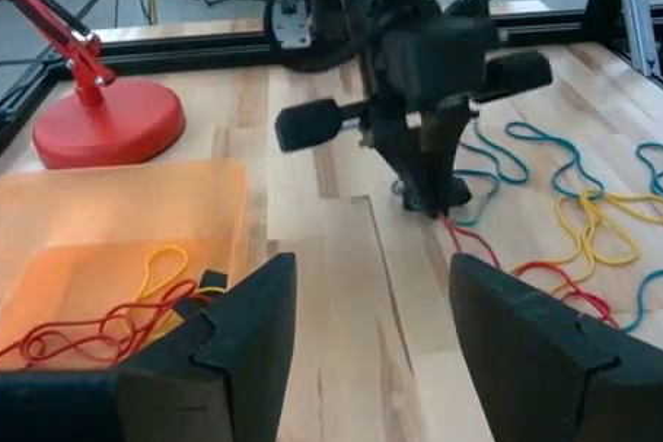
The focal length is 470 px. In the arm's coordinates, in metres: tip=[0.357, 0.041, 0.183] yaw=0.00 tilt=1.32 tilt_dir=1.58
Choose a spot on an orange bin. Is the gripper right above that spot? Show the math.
Orange bin: pixel (34, 260)
Going straight down, the gripper lands: below the image
Offset right in the image ≈ -0.246 m
Offset up in the image ≈ 0.185 m
Image right, in the arm's axes = (cos(yaw), sin(yaw)) = (cos(0.00), sin(0.00)) = (1.000, 0.000)
Image up, in the arm's axes = (-sin(yaw), cos(yaw)) = (0.000, 1.000)
Move = offset right * image right + offset up * image up = -0.246 * (1.000, 0.000) + 0.185 * (0.000, 1.000) = (-0.246, 0.185) m
New position = tip + move = (0.357, 0.041) + (-0.246, 0.185) = (0.111, 0.226) m
Length of the move = sqrt((-0.246)^2 + 0.185^2) = 0.308 m
Lined up (within 0.02 m)? 0.308 >= 0.02, so no
